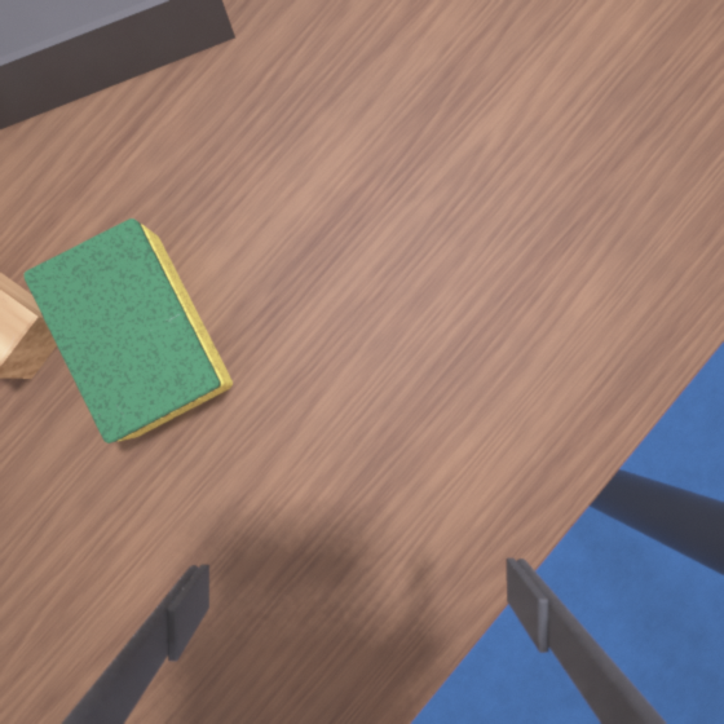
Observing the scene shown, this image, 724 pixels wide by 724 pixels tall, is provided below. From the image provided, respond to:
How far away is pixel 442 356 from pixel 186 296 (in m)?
0.141

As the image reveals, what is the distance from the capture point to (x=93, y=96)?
0.816ft

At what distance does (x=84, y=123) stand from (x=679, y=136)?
1.099ft

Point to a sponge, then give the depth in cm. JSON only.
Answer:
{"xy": [127, 331], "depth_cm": 21.4}

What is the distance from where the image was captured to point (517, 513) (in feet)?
0.775

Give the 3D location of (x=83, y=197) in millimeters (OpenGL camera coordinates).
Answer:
(-155, 92, -245)

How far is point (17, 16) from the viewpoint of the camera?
9.76 inches

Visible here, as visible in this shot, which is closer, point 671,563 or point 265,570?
point 265,570

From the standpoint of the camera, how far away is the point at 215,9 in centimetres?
23.0

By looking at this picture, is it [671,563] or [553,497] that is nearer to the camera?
[553,497]

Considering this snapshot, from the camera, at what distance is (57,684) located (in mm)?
230

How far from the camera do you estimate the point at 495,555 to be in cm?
23.5

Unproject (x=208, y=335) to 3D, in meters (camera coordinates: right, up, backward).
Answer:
(-0.083, 0.014, -0.238)

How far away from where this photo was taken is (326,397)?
23.9 centimetres

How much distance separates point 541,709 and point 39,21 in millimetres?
1511

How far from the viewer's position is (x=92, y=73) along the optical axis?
0.236 m

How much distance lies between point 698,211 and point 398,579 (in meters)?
0.262

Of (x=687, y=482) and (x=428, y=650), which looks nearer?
(x=428, y=650)
